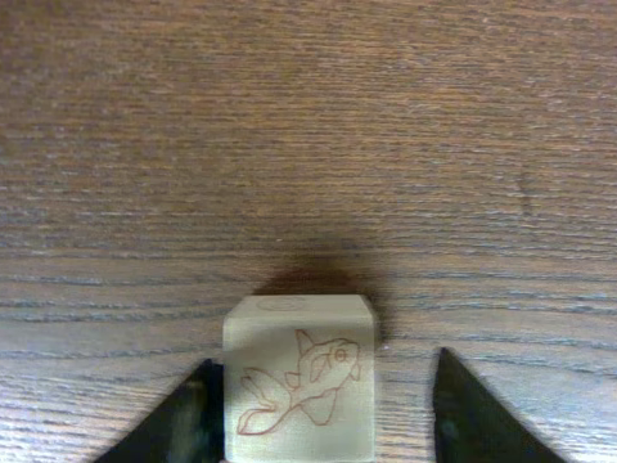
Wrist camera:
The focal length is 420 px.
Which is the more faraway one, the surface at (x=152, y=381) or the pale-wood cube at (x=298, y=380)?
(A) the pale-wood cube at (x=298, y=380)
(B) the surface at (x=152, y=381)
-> (B) the surface at (x=152, y=381)
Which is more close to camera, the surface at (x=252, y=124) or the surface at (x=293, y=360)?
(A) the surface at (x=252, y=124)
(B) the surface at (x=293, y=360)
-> (B) the surface at (x=293, y=360)
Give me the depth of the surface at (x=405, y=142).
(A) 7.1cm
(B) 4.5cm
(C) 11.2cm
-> (C) 11.2cm
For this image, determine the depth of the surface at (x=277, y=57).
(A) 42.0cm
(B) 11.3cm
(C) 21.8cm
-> (B) 11.3cm
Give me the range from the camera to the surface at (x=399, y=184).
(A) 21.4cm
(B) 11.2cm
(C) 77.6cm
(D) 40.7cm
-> (B) 11.2cm
